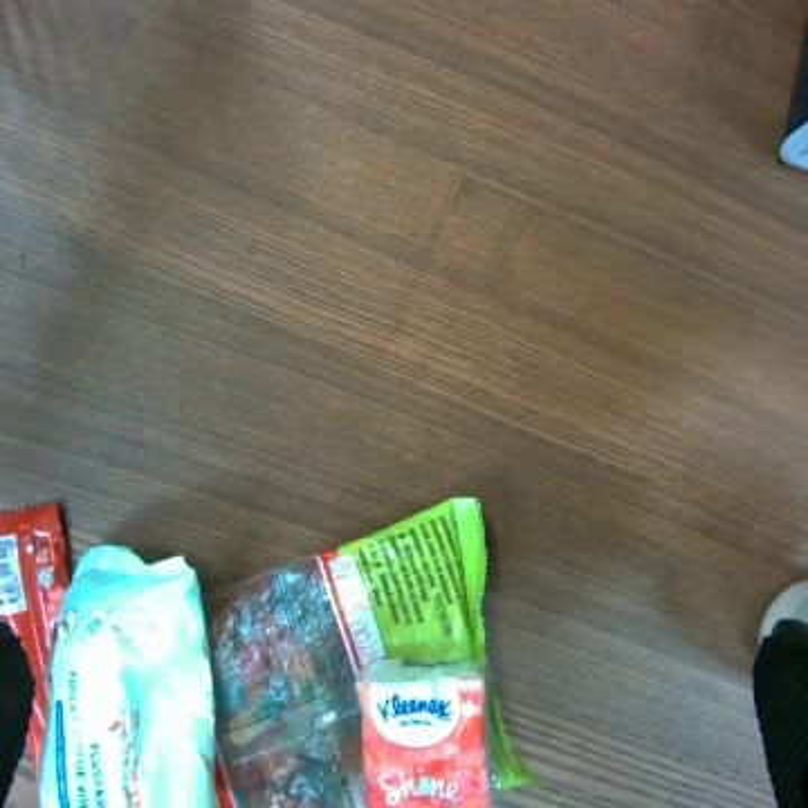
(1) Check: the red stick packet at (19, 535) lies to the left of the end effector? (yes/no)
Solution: Yes
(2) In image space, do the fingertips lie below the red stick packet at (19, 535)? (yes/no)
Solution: Yes
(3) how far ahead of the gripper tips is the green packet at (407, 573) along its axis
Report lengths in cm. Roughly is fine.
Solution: 18 centimeters
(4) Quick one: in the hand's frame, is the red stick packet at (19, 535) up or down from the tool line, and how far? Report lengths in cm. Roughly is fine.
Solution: Down 11 centimeters
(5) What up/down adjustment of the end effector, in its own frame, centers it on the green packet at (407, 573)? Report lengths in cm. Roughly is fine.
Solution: Down 13 centimeters
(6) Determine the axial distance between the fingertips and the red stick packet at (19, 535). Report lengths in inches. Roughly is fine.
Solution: 7 inches
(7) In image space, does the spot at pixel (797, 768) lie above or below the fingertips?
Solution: Below
